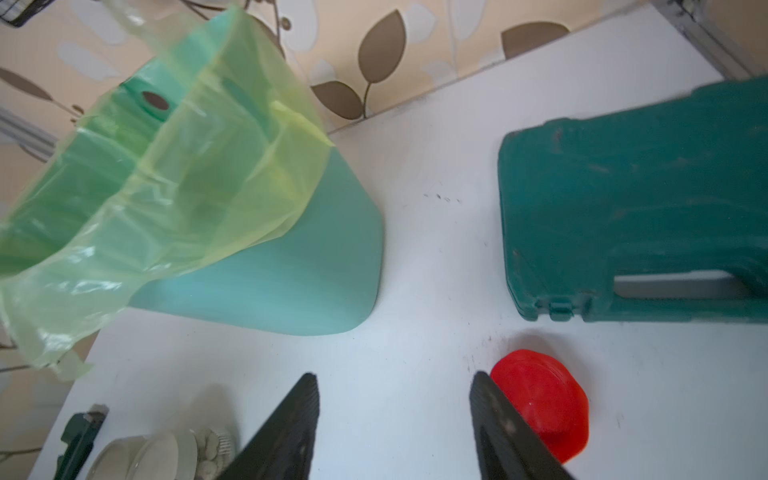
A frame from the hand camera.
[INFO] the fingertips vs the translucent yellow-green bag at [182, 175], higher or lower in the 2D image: lower
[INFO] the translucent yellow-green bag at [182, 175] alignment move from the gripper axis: left: 4.1 inches and up: 2.1 inches
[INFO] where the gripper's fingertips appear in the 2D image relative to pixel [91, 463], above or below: above
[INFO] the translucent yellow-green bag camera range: 5.3 inches
